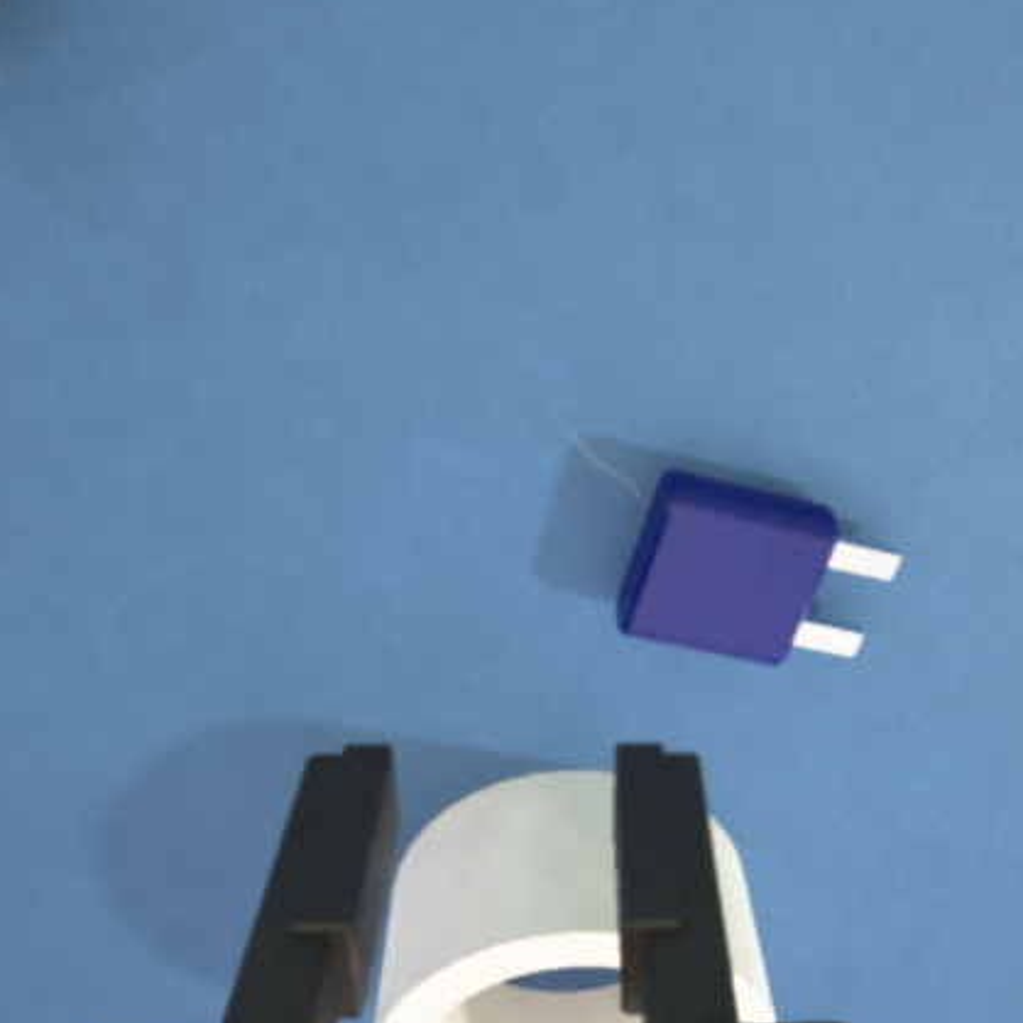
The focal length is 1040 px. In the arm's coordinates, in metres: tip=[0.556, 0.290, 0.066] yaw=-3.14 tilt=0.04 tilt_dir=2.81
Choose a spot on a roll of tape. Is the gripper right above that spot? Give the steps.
Roll of tape: at (510, 916)
Going straight down, the gripper lands at: (514, 498)
Offset right in the picture ≈ -0.002 m
Offset up in the picture ≈ -0.082 m
Picture right, in the arm's axes = (cos(yaw), sin(yaw)) = (cos(-3.14), sin(-3.14)) = (-1.000, -0.002)
Picture up, in the arm's axes = (-sin(yaw), cos(yaw)) = (0.002, -1.000)
Move = offset right × picture right + offset up × picture up = -0.002 × (-1.000, -0.002) + (-0.082) × (0.002, -1.000) = (0.002, 0.082) m
Goal = tip + move = (0.556, 0.290) + (0.002, 0.082) = (0.558, 0.372) m
Distance to move = √(0.002² + 0.082²) = 0.082 m
Lined up (within 0.02 m)? 0.082 ≥ 0.02, so no
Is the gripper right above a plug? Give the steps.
Plug: at (740, 571)
Going straight down, the gripper lands at: (514, 498)
Offset right in the picture ≈ 0.049 m
Offset up in the picture ≈ -0.010 m
Picture right, in the arm's axes = (cos(yaw), sin(yaw)) = (cos(-3.14), sin(-3.14)) = (-1.000, -0.002)
Picture up, in the arm's axes = (-sin(yaw), cos(yaw)) = (0.002, -1.000)
Move = offset right × picture right + offset up × picture up = 0.049 × (-1.000, -0.002) + (-0.010) × (0.002, -1.000) = (-0.049, 0.010) m
Goal = tip + move = (0.556, 0.290) + (-0.049, 0.010) = (0.507, 0.300) m
Distance to move = √((-0.049)² + 0.010²) = 0.050 m
Lined up (within 0.02 m)? 0.050 ≥ 0.02, so no
